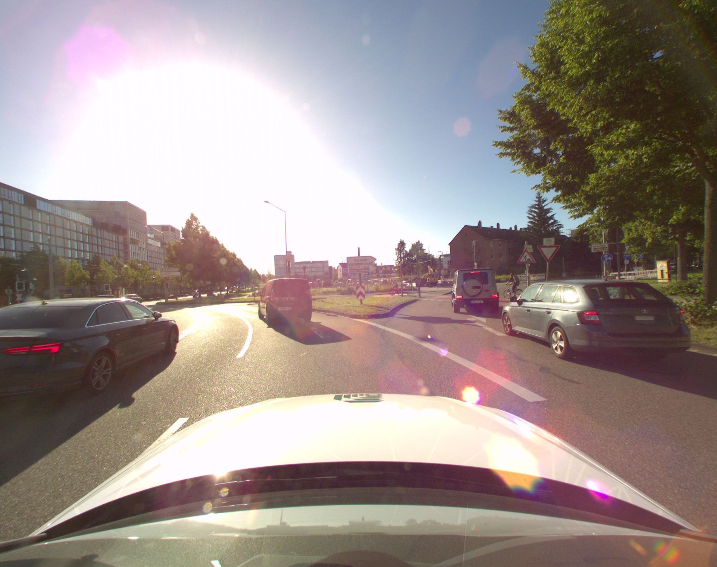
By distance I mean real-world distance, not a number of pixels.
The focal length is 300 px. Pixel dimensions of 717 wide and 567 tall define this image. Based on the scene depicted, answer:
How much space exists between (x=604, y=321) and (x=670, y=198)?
879cm

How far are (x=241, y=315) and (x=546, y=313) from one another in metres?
13.4

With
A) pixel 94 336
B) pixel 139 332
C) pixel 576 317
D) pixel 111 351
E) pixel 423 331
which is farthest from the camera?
pixel 423 331

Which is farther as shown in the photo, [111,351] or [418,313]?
[418,313]

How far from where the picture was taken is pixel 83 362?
159 inches

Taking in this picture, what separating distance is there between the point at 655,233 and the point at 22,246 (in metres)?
117

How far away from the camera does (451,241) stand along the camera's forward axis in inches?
2853

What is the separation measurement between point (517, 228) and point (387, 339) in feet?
281

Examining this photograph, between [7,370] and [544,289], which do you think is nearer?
[7,370]

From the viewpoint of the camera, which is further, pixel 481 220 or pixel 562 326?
pixel 481 220

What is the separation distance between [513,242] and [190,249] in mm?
69193

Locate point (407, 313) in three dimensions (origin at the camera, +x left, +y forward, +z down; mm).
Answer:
(-2187, 13481, 1334)

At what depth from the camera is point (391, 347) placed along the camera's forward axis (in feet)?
22.2

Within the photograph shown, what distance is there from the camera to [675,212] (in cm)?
1028

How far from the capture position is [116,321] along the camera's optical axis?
15.7ft

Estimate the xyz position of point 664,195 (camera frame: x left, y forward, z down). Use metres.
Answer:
(-9.57, 9.44, -2.73)

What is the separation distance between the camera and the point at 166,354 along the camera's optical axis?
6483 mm

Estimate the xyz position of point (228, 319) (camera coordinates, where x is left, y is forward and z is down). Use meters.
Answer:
(5.92, 13.45, 1.61)

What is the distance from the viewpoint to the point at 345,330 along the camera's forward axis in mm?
9218

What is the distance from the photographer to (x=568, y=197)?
10269mm

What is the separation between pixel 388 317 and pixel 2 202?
105 m

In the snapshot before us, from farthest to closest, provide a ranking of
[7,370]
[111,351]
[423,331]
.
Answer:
[423,331]
[111,351]
[7,370]

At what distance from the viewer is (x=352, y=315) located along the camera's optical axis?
1331cm
